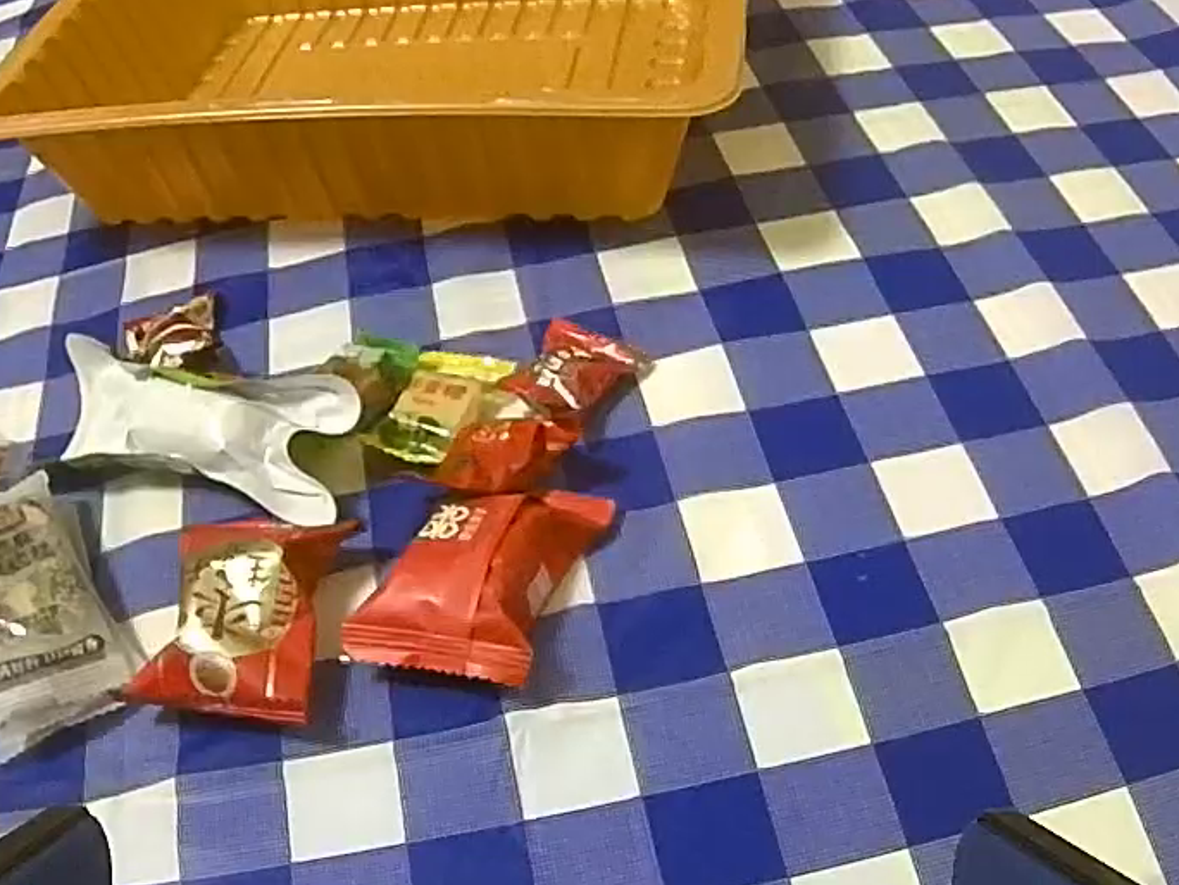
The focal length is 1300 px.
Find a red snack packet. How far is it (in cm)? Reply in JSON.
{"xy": [243, 644], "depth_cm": 31.0}
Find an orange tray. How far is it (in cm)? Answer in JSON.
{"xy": [473, 37], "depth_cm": 53.2}
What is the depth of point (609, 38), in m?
0.515
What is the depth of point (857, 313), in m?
0.390
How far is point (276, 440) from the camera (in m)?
0.359
